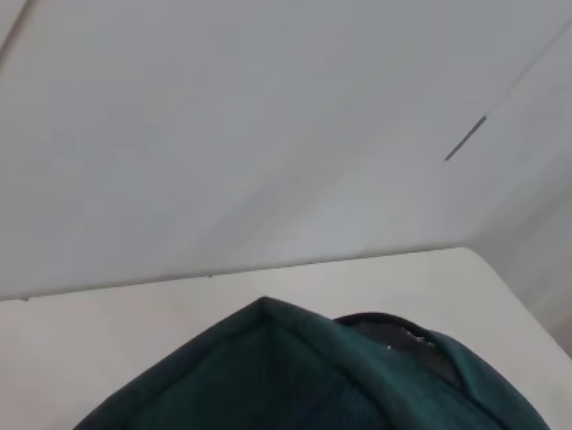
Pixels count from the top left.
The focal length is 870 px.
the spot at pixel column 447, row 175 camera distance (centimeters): 64.8
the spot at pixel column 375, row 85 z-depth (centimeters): 46.8
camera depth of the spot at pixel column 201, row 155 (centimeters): 42.3
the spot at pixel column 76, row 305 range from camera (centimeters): 45.0
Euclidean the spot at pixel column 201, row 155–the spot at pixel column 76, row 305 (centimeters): 10.4
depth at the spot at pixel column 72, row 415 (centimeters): 39.9
